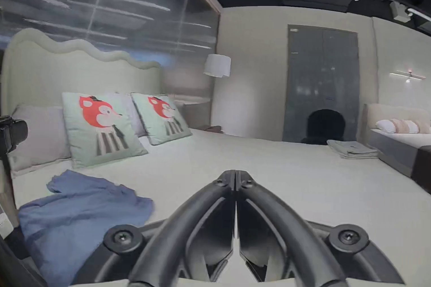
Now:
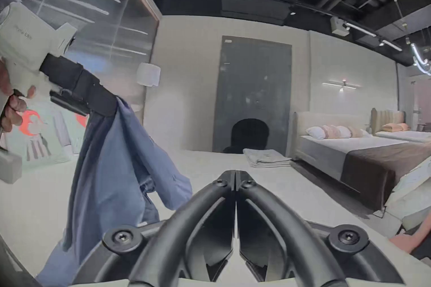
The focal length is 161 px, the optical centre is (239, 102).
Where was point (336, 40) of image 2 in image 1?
[399, 27]
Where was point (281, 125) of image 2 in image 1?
[351, 117]
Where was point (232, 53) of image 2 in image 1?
[299, 42]
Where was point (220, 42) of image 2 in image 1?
[286, 31]
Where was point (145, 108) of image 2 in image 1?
[213, 100]
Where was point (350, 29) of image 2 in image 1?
[412, 15]
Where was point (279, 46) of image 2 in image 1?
[344, 34]
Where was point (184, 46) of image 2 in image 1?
[249, 37]
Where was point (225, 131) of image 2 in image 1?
[298, 122]
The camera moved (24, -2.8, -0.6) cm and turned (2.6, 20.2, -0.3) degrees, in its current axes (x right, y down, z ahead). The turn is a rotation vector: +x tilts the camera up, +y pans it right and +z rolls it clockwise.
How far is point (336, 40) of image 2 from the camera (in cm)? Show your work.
Match in image 1: (399, 27)
Lens distortion: too large to triangulate
Estimated depth ~ 326.9 cm
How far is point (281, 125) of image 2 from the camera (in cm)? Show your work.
Match in image 1: (351, 117)
Lens distortion: too large to triangulate
Estimated depth ~ 306.9 cm
